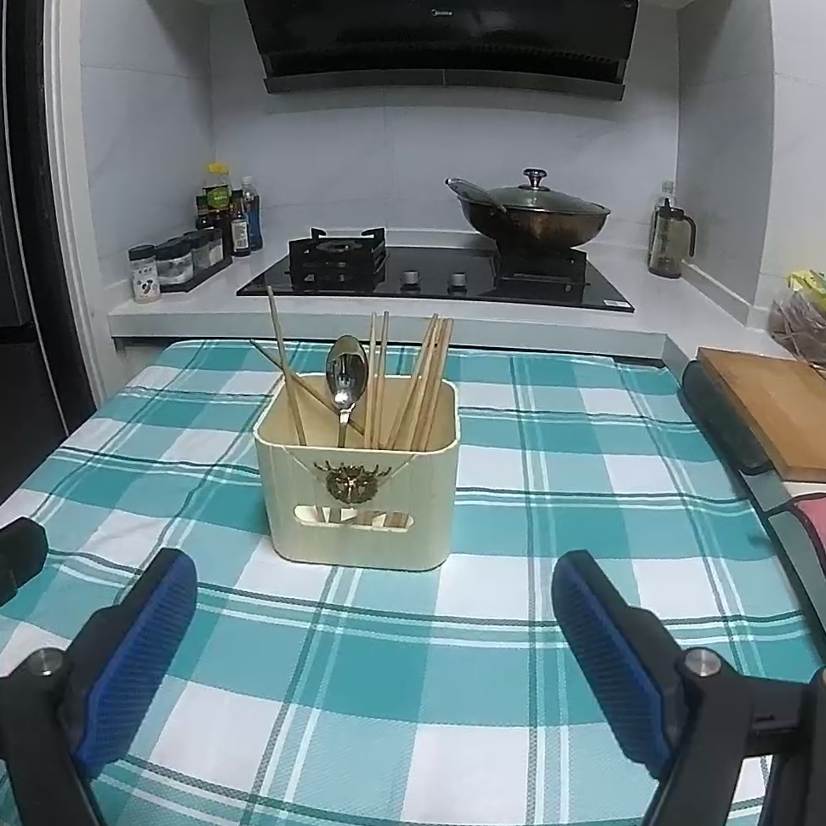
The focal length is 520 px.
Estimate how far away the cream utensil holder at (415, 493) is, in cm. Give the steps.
True size ≈ 15.2 cm
Opposite edges: (261, 479), (455, 475)
Size in pixels = √((455 - 261)² + (479 - 475)²) = 194 px
Depth = focal length · true size / size in pixels = 520 · 15.2 / 194 = 40.7 cm
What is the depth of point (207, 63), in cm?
113.5
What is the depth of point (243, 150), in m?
1.275
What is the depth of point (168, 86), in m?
0.994
